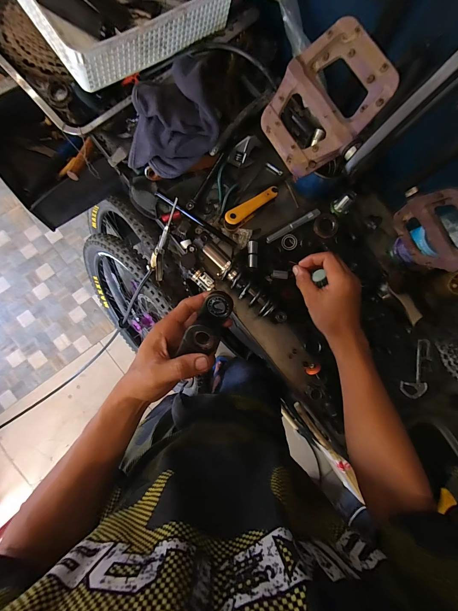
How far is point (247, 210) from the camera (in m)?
0.549
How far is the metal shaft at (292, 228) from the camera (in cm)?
58.2
